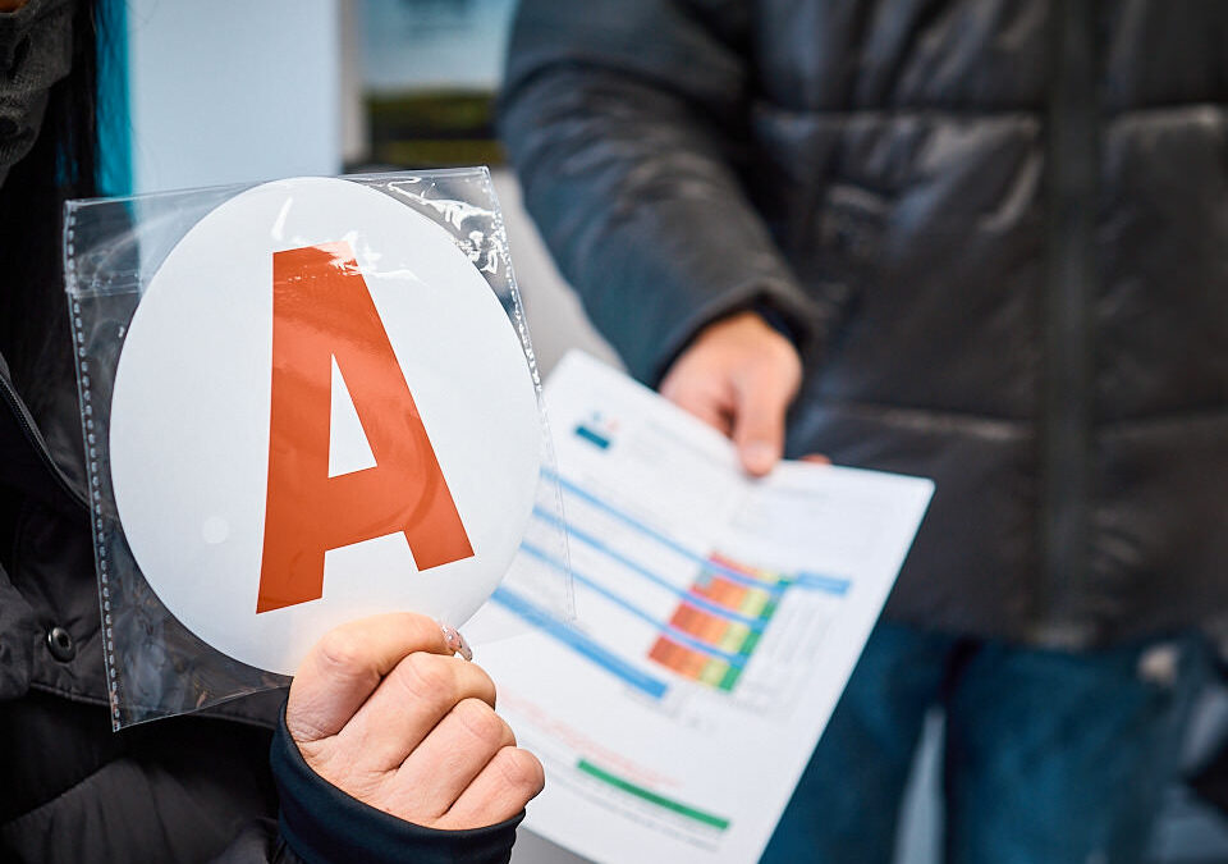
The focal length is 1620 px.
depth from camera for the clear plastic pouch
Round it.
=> Approximately 55 centimeters
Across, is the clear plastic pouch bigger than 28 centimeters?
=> No
